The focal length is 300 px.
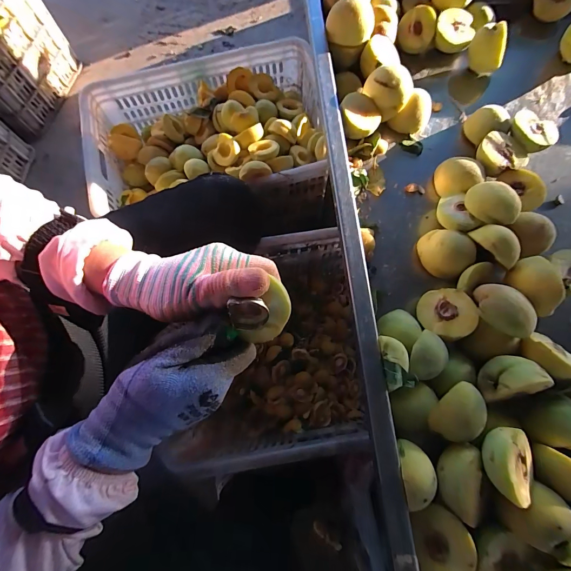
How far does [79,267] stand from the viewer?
9.72 inches

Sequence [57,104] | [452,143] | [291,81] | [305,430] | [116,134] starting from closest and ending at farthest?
[452,143]
[305,430]
[116,134]
[291,81]
[57,104]

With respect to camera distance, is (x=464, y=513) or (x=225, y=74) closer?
(x=464, y=513)

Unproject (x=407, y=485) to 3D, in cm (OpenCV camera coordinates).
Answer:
(11.2, 18.3, 27.8)

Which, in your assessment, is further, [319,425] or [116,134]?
[116,134]

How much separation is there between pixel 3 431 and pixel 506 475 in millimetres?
412

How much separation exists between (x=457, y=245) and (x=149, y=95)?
74.5cm

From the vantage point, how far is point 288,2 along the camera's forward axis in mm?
1099

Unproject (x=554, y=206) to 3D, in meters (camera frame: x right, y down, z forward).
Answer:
(0.378, -0.111, 0.427)

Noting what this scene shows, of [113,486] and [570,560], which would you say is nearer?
[113,486]

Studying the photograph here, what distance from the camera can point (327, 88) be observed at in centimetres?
41.6

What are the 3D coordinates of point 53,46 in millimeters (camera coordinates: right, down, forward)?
(-715, -736, 937)

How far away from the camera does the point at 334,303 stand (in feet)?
2.327

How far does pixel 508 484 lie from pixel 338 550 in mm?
533

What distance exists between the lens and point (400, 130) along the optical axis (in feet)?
1.484

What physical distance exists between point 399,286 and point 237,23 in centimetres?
119.1

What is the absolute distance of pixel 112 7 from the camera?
1.134m

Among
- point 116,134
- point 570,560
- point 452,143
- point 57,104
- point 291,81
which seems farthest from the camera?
point 57,104

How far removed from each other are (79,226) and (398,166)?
0.403 meters

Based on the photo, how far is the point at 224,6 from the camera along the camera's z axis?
43.90 inches

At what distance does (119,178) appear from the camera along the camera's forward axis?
2.305 ft

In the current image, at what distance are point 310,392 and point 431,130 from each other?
483 mm

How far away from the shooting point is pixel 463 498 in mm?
281
